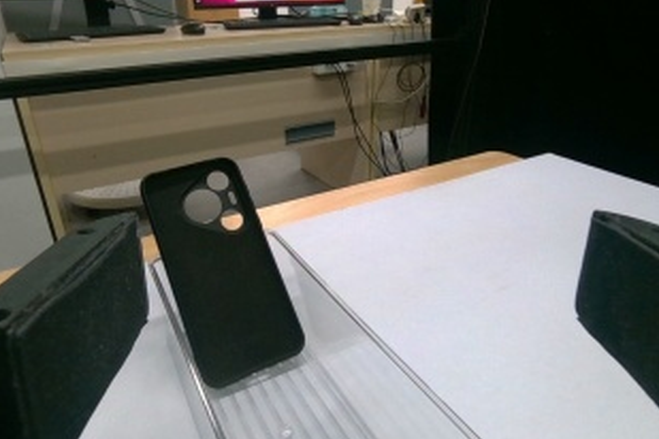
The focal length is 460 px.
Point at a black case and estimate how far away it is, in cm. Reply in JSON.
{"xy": [237, 314], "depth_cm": 33.8}
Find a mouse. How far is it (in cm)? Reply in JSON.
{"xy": [190, 28], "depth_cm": 150.3}
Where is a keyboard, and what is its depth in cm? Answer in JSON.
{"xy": [77, 33], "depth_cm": 149.2}
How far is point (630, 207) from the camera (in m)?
0.56
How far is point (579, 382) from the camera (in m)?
0.32
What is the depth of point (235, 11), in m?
1.94
